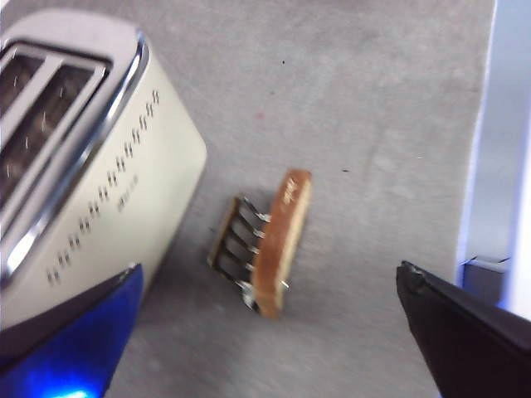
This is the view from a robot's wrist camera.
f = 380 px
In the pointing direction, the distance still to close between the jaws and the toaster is 0.163 meters.
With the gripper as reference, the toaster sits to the left.
